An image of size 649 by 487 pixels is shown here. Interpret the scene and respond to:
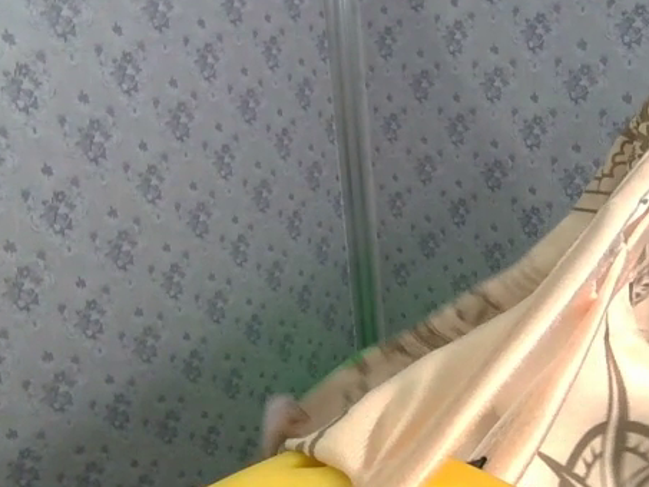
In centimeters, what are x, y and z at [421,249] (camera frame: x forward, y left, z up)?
(94.4, -16.4, -1.1)

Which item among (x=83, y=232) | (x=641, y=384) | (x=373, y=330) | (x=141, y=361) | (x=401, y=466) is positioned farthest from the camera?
(x=373, y=330)

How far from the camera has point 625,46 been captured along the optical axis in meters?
0.658

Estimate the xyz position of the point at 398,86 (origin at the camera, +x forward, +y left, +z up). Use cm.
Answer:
(86.9, -11.5, 24.2)

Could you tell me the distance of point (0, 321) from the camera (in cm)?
57.8

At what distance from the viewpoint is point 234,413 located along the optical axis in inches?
33.55

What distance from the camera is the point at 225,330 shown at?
815 mm

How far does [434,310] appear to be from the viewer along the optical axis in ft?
3.179

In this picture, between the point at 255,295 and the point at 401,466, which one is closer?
the point at 401,466

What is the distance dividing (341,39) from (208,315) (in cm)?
47.4

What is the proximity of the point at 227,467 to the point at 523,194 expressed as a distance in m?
0.602

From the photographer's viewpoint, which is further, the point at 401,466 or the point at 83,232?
the point at 83,232

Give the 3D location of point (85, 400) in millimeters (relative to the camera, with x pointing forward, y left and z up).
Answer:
(661, 280, -184)

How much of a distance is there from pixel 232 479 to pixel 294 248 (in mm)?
828

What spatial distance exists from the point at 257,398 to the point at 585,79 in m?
0.654

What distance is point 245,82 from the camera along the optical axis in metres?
0.775

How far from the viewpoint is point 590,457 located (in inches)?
5.74

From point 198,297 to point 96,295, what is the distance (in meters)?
0.146

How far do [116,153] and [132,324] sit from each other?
0.207 m

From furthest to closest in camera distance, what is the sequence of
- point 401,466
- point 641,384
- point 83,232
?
1. point 83,232
2. point 641,384
3. point 401,466

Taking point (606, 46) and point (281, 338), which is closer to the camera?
point (606, 46)

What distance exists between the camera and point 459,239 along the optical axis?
35.03 inches

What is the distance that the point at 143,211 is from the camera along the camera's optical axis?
0.686 meters
